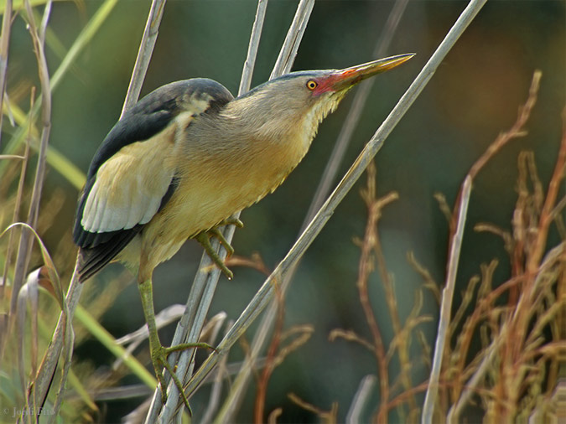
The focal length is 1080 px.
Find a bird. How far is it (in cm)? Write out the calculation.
Position in the image: (196, 172)
Endpoints: (78, 272), (412, 54)
Apparent size = √((412 − 78)² + (272 − 54)²) = 399 px
Real size ≈ 24.5 cm
Distance from the camera = focal length × real size ÷ apparent size = 1080 × 24.5 ÷ 399 = 66.3 cm
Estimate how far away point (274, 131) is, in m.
0.66
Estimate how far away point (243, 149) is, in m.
0.66
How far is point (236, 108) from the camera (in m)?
0.67
